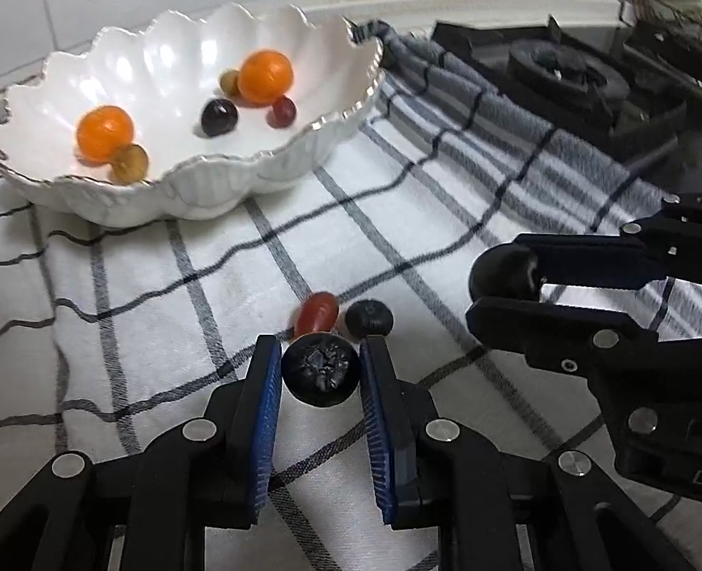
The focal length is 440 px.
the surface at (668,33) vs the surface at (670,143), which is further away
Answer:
the surface at (668,33)
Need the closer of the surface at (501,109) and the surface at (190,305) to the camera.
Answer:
the surface at (190,305)
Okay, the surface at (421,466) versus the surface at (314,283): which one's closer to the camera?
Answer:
the surface at (421,466)
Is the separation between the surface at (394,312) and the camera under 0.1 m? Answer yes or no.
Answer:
no
